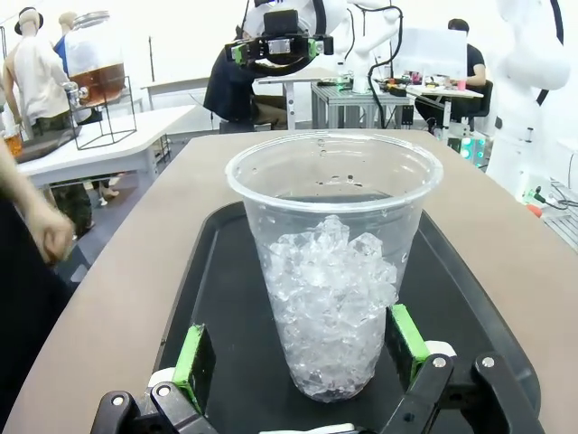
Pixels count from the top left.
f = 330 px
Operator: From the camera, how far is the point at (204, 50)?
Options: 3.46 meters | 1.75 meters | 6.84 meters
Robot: 3.46 meters
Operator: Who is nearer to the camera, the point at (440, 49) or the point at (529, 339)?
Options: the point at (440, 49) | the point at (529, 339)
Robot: the point at (529, 339)
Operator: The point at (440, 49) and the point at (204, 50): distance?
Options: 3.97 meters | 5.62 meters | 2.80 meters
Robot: 2.80 meters
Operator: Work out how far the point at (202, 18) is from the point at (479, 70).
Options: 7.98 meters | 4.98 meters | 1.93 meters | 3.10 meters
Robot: 3.10 meters
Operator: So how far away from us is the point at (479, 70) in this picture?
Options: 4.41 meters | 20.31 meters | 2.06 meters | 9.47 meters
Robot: 2.06 meters
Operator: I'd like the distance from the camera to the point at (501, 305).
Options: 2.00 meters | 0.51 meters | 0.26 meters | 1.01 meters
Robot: 0.26 meters
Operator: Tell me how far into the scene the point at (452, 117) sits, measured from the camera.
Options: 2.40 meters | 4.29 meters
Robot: 2.40 meters
